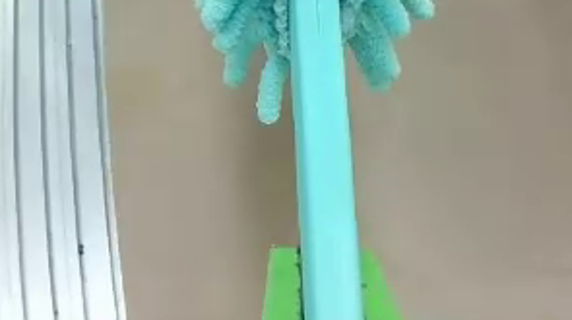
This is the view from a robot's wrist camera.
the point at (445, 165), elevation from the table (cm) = 0.0
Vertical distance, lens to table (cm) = 47.5
